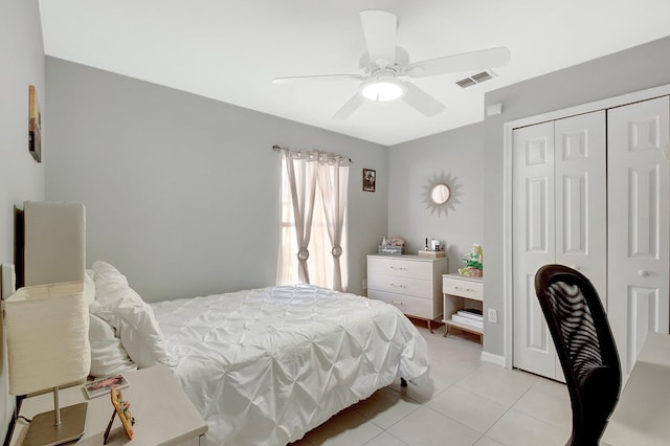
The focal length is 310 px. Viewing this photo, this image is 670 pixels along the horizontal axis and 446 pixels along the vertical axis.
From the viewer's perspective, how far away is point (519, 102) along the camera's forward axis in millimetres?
2674

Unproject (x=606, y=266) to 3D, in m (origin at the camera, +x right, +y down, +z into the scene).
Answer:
(1.99, 0.32, 2.26)

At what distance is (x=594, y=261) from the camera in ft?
7.61

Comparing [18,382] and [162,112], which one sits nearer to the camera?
[18,382]

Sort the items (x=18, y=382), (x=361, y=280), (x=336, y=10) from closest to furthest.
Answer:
1. (x=18, y=382)
2. (x=336, y=10)
3. (x=361, y=280)

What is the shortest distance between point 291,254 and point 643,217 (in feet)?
10.0

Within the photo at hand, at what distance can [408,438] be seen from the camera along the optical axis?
1845 millimetres

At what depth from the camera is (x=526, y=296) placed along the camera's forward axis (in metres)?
2.64

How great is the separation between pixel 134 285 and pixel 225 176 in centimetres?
126

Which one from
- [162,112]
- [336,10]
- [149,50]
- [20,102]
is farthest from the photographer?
[162,112]

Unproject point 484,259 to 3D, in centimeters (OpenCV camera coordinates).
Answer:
(140, 34, 291)

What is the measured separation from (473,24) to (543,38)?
1.78 feet

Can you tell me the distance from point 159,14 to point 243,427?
230cm

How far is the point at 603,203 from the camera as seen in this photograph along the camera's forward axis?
2271 millimetres

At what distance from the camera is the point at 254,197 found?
334 centimetres

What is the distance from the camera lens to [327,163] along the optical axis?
3.91m

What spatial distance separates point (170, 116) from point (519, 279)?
3.41 m

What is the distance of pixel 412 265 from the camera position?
12.5 feet

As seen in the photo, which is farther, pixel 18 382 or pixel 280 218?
pixel 280 218

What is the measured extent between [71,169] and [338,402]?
101 inches

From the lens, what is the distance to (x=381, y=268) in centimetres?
416

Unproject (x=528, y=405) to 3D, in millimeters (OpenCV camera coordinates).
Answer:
(1361, 1287, 2178)

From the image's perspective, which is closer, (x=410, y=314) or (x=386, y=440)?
(x=386, y=440)
